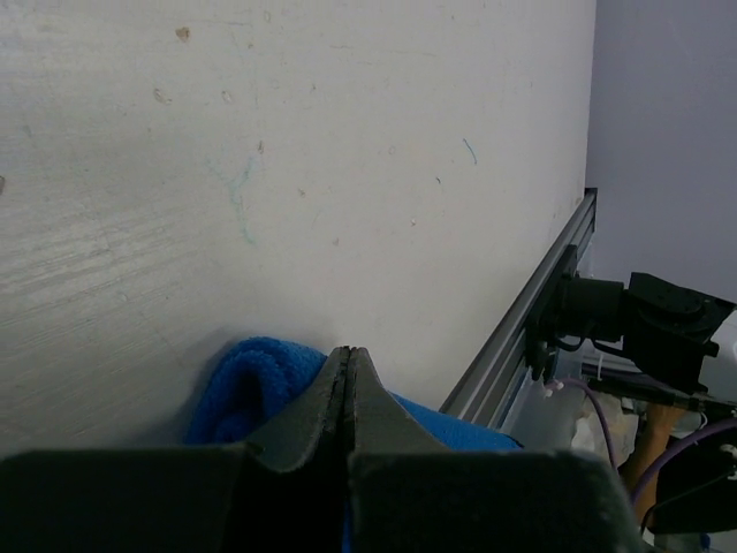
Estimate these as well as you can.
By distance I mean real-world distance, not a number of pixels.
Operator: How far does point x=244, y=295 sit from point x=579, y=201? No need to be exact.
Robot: 59 cm
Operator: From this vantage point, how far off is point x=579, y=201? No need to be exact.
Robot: 61 cm
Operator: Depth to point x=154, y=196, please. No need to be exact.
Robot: 10 cm
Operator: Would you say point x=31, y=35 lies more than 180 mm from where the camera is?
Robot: No
